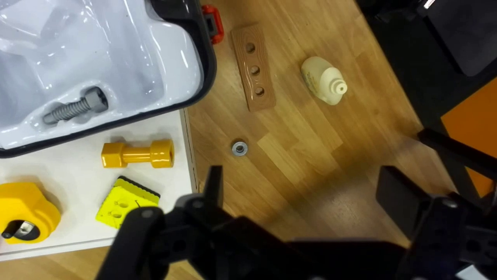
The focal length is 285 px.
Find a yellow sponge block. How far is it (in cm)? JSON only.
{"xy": [124, 202], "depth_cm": 31.4}
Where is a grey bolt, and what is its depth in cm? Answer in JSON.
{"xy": [78, 105], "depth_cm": 23.8}
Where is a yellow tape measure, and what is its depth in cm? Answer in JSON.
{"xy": [29, 211], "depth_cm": 28.2}
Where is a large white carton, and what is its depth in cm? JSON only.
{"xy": [78, 155], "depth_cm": 30.3}
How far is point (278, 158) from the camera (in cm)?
47.2
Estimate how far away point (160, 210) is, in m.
0.11
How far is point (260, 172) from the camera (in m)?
0.48
